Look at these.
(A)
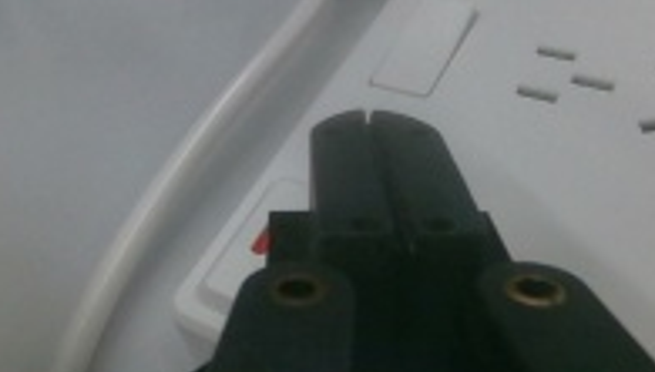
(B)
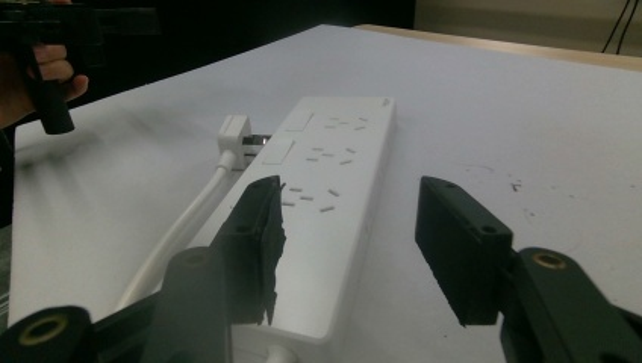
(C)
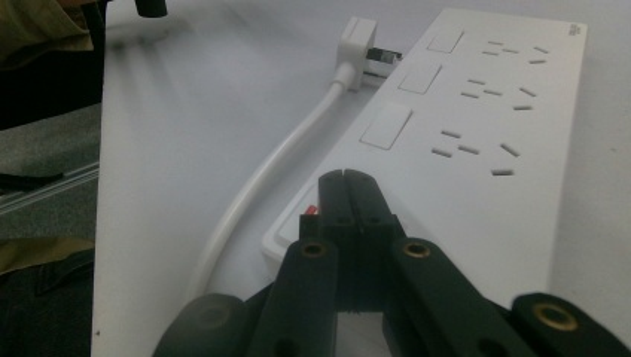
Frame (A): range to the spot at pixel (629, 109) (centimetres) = 13.7
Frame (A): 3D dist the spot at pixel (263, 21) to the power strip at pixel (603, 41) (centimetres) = 10.1
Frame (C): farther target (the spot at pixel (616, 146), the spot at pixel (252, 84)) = spot at pixel (252, 84)
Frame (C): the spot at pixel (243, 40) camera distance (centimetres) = 27.2
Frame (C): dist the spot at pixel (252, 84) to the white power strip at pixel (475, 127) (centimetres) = 14.9
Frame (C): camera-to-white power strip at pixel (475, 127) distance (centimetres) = 13.9
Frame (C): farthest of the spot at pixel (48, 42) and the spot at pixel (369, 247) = spot at pixel (48, 42)
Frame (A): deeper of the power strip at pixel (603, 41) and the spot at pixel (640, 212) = power strip at pixel (603, 41)
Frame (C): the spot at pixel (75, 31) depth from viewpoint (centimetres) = 26.5
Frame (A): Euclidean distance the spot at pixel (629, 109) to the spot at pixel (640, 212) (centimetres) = 2.4
